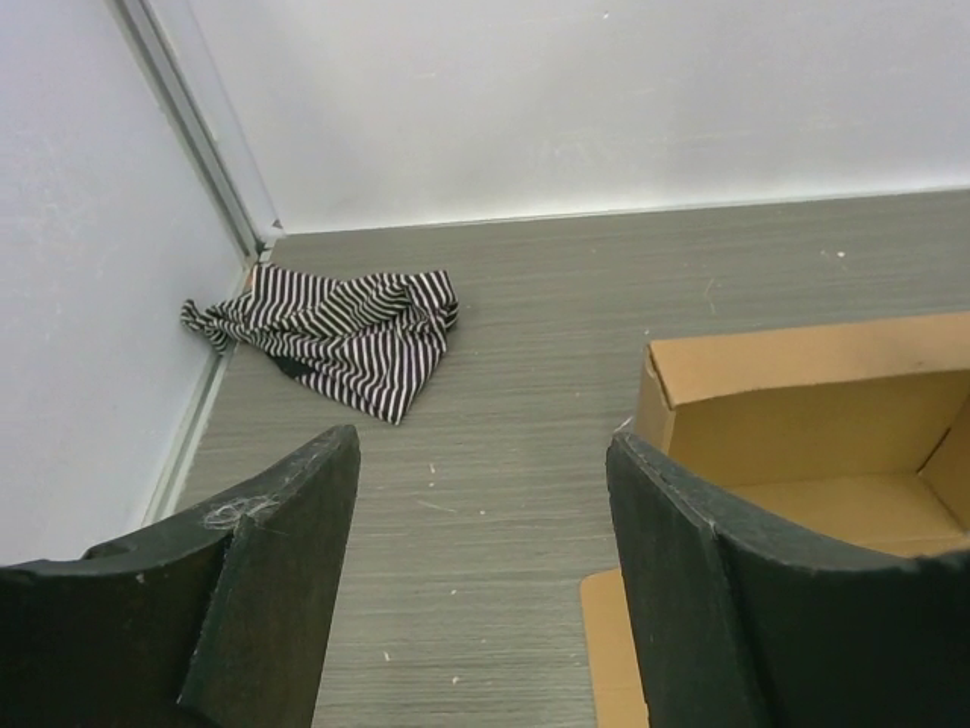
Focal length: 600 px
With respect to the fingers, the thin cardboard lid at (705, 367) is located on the right.
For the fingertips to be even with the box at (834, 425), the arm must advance 17.1 centimeters.
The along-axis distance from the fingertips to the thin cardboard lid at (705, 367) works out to 15.2 centimeters.
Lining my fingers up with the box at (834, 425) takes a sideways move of 26.6 centimeters right.
